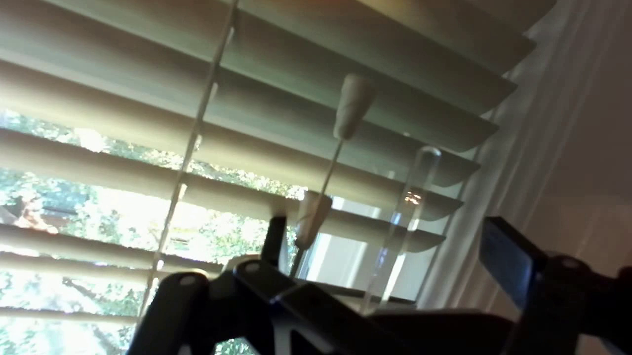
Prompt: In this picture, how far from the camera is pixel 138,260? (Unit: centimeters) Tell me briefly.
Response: Along the camera's viewing axis, pixel 138,260 is 14 centimetres out.

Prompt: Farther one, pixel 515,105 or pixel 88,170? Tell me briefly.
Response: Of pixel 515,105 and pixel 88,170, the camera is farther from pixel 515,105.

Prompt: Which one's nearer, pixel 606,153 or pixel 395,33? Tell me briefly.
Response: Comparing pixel 606,153 with pixel 395,33, the nearer to the camera is pixel 395,33.

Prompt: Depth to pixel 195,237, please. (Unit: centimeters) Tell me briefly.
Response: Pixel 195,237 appears at a camera distance of 15 centimetres.

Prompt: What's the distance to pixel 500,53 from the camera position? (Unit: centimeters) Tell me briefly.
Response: Along the camera's viewing axis, pixel 500,53 is 16 centimetres out.

